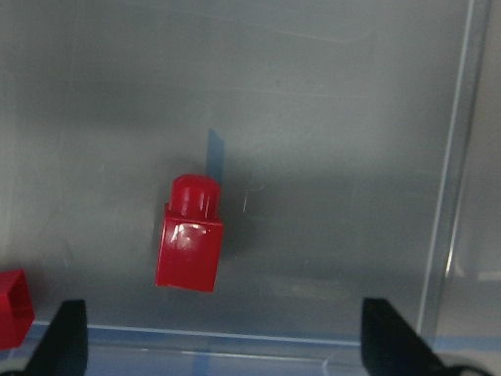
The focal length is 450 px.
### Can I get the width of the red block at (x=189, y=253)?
The red block at (x=189, y=253): about 0.031 m.

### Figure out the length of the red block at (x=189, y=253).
I'd say 0.060 m.

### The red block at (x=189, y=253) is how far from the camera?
I'd say 0.237 m.

